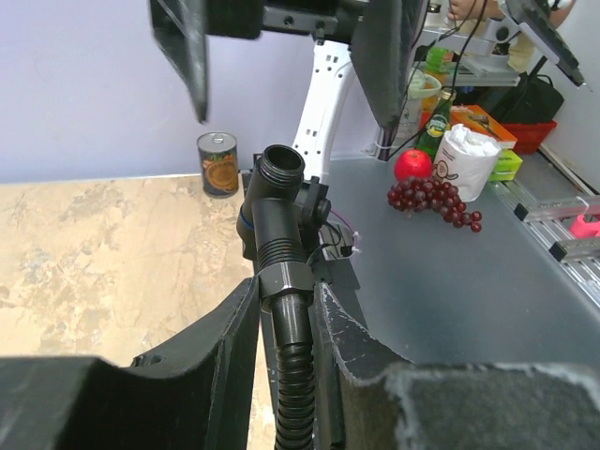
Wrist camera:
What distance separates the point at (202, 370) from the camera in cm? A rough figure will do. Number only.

6

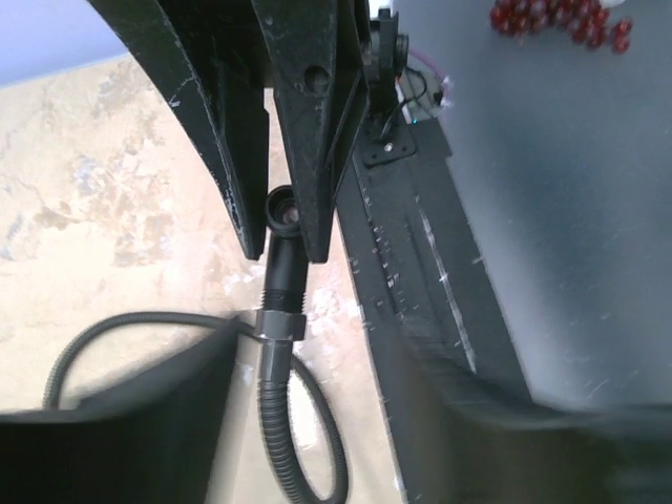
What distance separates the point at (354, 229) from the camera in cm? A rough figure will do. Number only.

51

